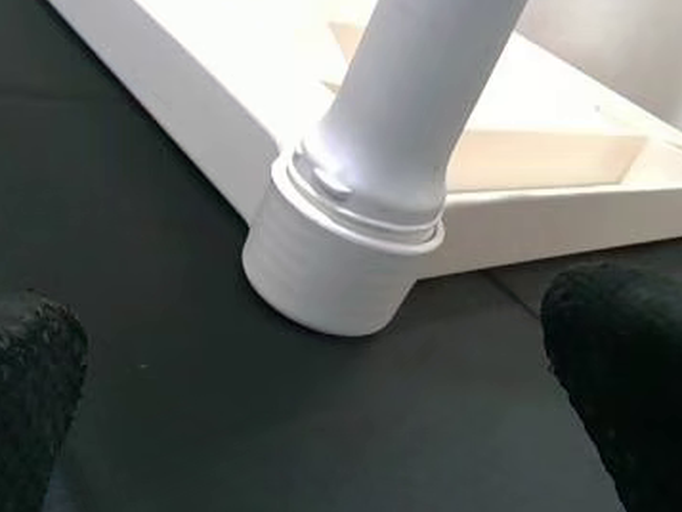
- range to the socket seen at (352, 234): 22 cm
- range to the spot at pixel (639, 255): 42 cm
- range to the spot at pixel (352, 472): 20 cm
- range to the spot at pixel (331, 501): 19 cm
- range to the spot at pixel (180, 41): 30 cm
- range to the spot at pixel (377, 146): 22 cm
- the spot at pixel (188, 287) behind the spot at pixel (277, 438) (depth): 4 cm
